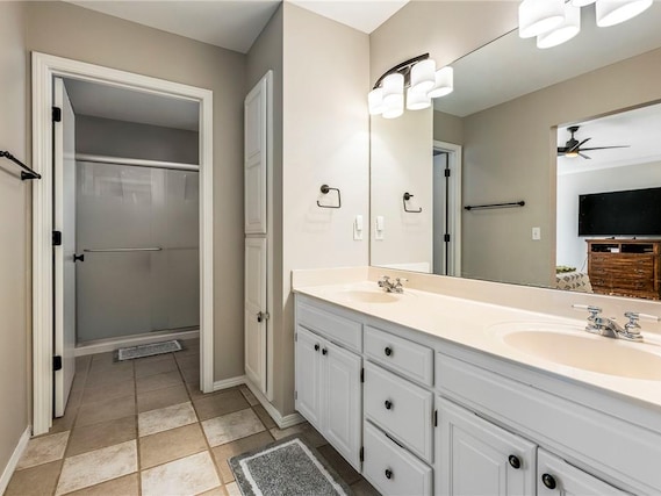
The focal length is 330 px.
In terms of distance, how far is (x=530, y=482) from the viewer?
2.76ft

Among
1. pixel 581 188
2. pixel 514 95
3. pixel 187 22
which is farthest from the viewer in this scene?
pixel 187 22

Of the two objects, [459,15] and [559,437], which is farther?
[459,15]

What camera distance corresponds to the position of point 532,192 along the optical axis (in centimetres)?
143

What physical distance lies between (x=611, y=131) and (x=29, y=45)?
2.90 meters

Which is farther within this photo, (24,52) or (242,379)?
(242,379)

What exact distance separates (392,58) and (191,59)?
55.5 inches

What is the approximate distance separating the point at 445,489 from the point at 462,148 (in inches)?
59.5

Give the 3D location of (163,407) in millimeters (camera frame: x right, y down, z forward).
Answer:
(-1115, 1063, 2227)

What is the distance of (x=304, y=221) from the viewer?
6.58ft

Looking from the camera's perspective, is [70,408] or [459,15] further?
[70,408]

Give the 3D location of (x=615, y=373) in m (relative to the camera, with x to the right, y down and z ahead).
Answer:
(0.88, 0.39, 1.01)

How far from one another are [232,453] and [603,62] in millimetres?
2365

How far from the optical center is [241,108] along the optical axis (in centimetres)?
253

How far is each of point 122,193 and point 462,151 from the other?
3.37 m

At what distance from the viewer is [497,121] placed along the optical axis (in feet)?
5.15

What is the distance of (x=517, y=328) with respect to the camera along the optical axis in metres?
1.17

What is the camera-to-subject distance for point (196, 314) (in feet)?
12.7

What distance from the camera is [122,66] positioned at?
2.15 m

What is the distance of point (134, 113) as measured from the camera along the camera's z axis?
3352 millimetres

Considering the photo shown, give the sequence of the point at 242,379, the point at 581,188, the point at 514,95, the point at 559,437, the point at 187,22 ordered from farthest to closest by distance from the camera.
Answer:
the point at 242,379, the point at 187,22, the point at 514,95, the point at 581,188, the point at 559,437

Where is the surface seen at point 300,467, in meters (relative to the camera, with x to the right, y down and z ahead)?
(-0.15, 1.07, 1.61)

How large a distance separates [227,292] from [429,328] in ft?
5.83
